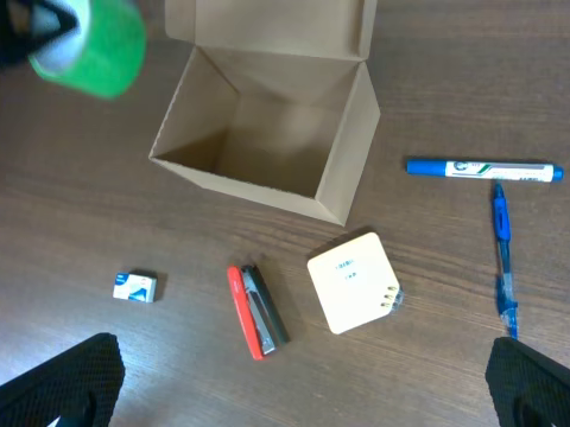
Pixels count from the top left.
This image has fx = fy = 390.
From where this photo was taken, how far away is the point at 346,179, in cm? Tell me briefly.
I'd say 37.2 cm.

Which of the point at 11,61 and the point at 487,125 is at the front, depth-wise? Tell me briefly.
Should be the point at 11,61.

How much farther into the scene does the point at 11,132 lie than the point at 147,327, in cm? Tell me briefly.
Looks like 19.2 cm.

Judge whether the point at 297,304 lies more than 20 cm away from the camera. (Y/N)
Y

What's the distance from my viewpoint to the point at 270,256, in cm? Tell me briefly.
Depth: 43.7 cm.

Give the 3D distance separating the point at 487,125 and the point at 11,61. In cm, please. Tell me briefly.
Roughly 42.0 cm.

